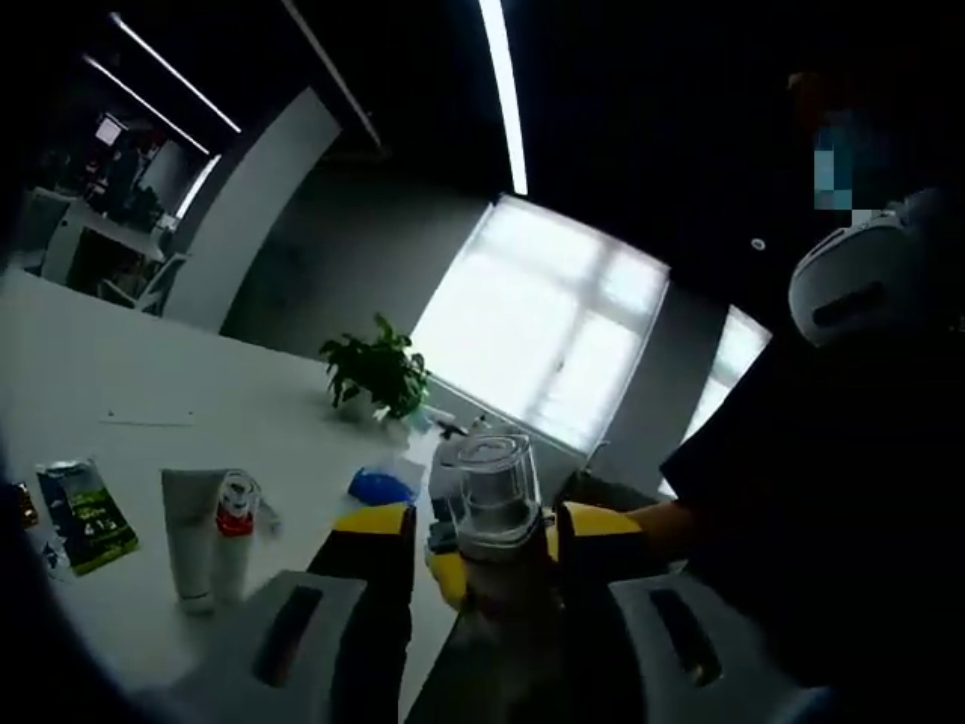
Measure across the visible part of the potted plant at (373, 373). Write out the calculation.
Real size ≈ 34.6 cm
Opposite edges: (352, 334), (399, 419)
Size in the image = √((399 − 352)² + (419 − 334)²) = 97 px
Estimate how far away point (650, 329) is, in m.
2.404
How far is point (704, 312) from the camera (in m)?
2.348
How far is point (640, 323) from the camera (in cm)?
246.9
